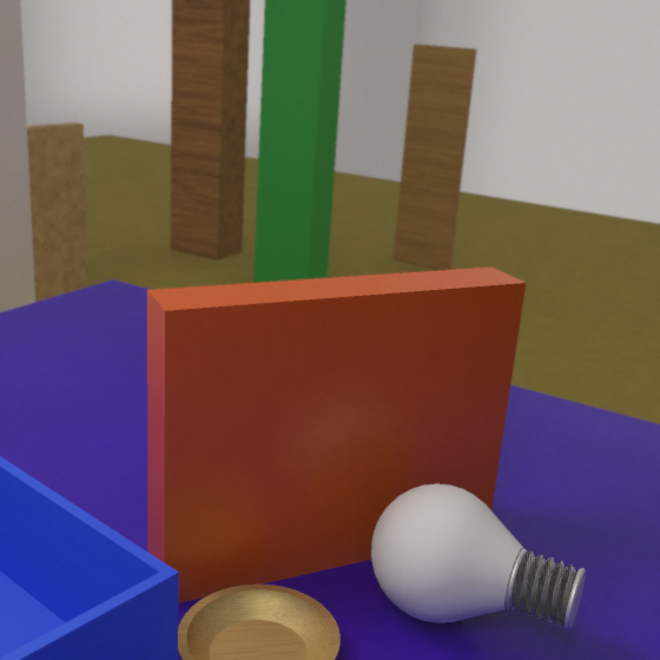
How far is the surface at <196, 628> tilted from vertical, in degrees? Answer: 42°
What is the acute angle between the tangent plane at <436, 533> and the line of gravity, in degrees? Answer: 47°
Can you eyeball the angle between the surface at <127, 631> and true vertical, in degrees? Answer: 0°
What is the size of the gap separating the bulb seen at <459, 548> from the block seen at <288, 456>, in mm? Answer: 13 mm
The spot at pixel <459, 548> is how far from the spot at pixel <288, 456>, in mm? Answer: 81 mm
